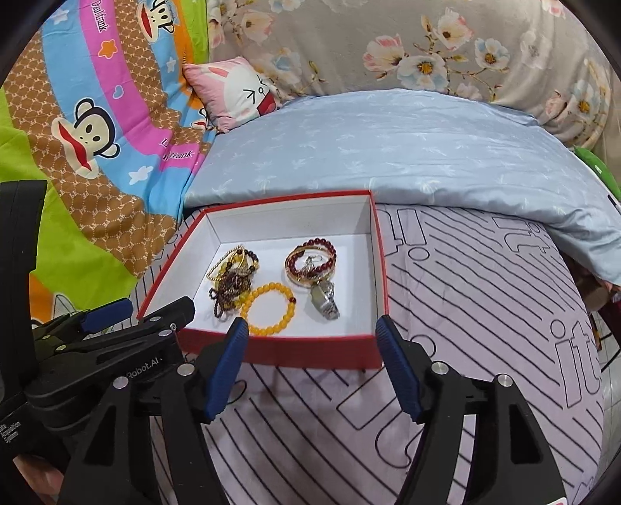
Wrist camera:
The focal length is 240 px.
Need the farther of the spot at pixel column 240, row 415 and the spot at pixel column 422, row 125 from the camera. the spot at pixel column 422, row 125
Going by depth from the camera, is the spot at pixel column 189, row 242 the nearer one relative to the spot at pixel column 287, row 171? yes
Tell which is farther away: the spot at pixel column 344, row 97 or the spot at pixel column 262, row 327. the spot at pixel column 344, row 97
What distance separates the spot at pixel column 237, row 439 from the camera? 6.3 inches
